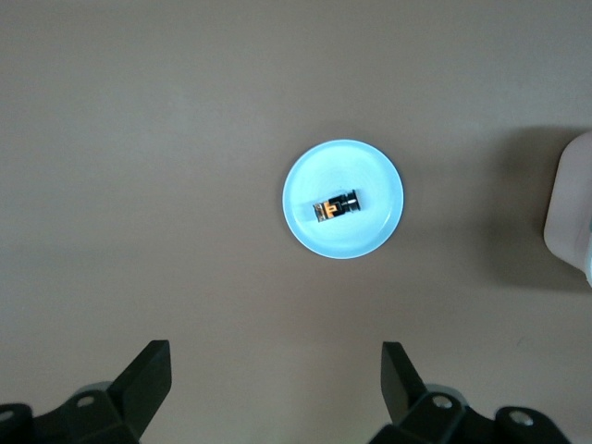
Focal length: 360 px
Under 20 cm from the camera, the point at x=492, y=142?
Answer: no
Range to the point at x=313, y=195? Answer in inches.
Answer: 22.5 in
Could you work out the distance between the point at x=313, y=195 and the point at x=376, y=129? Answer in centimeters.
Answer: 13.9 cm
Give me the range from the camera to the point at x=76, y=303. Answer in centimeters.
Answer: 64.0 cm
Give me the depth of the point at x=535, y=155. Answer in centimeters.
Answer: 54.4 cm
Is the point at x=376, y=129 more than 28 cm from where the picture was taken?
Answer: yes
